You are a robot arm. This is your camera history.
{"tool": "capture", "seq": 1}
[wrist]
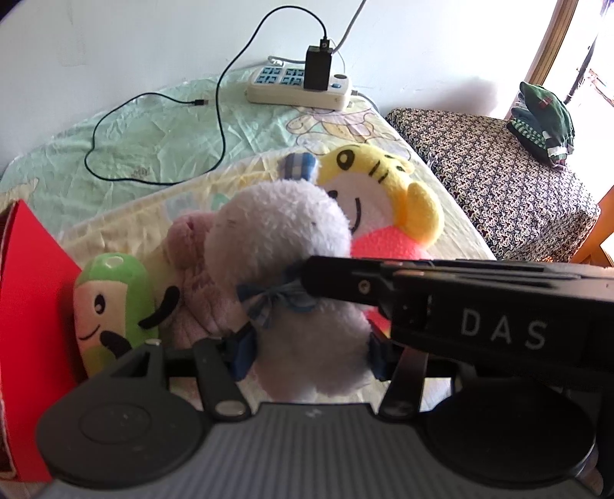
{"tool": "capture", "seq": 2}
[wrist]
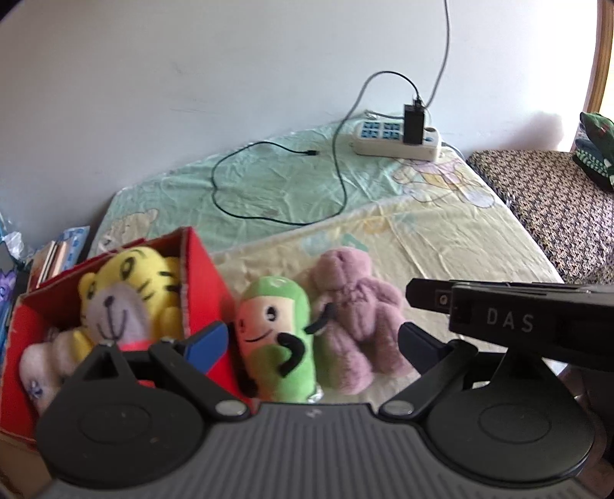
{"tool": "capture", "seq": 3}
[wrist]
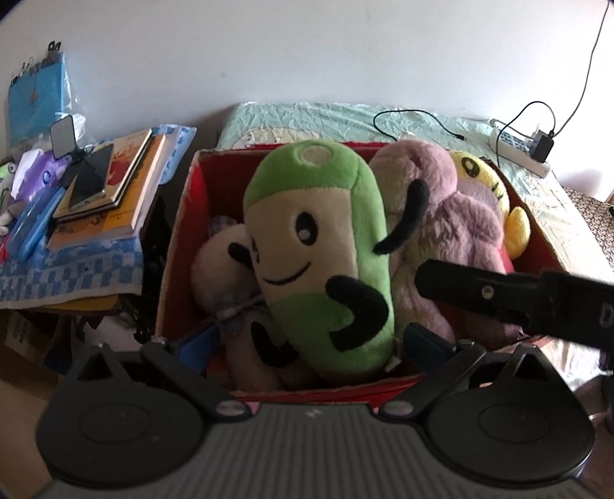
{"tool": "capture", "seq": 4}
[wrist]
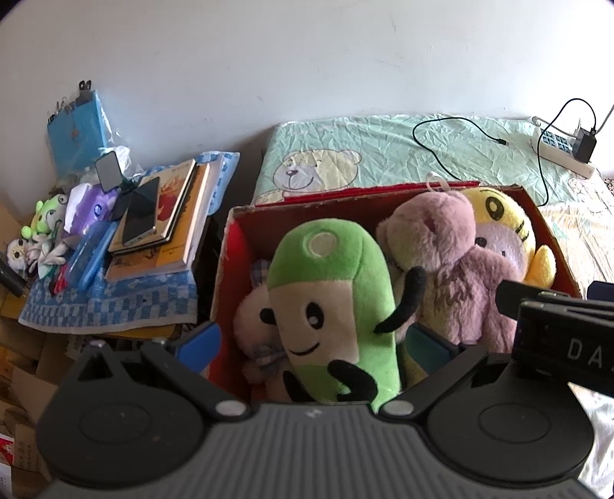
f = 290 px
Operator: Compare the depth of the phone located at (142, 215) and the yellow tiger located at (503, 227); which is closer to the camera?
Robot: The yellow tiger.
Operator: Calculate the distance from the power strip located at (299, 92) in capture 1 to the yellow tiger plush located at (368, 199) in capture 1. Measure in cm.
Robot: About 28.5 centimetres.
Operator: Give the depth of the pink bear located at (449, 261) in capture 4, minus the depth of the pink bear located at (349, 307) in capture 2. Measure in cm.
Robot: -10.6 centimetres.
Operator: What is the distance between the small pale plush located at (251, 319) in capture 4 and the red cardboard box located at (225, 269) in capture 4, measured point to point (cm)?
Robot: About 4.6 centimetres.
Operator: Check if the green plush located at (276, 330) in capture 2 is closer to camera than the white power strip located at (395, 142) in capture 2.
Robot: Yep.
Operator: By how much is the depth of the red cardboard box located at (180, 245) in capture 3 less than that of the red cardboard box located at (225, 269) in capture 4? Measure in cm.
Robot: 5.2 centimetres.
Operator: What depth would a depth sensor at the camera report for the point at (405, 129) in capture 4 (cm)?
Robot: About 52.7 centimetres.
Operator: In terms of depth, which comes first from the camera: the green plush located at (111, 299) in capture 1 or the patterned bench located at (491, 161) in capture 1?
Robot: The green plush.
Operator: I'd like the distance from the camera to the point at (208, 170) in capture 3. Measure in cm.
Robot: About 22.1 centimetres.
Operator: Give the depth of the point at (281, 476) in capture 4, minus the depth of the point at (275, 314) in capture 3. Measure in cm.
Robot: -9.4 centimetres.
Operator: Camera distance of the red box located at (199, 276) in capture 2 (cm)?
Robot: About 22.9 centimetres.
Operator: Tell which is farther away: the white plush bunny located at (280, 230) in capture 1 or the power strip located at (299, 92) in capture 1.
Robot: The power strip.
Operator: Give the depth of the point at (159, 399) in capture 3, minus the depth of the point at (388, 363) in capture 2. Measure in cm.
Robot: -18.4 centimetres.
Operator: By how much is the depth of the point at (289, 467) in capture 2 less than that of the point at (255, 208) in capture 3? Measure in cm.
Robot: 8.6 centimetres.
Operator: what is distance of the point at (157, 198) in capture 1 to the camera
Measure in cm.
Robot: About 28.0 centimetres.
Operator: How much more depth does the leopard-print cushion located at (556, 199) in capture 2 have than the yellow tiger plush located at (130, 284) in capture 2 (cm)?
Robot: About 36.0 centimetres.
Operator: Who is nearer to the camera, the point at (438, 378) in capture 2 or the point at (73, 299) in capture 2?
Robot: The point at (438, 378) in capture 2.
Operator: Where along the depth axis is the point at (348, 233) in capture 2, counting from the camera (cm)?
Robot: About 38.3 centimetres.
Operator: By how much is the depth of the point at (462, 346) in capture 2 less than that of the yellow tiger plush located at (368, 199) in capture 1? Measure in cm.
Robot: 10.7 centimetres.
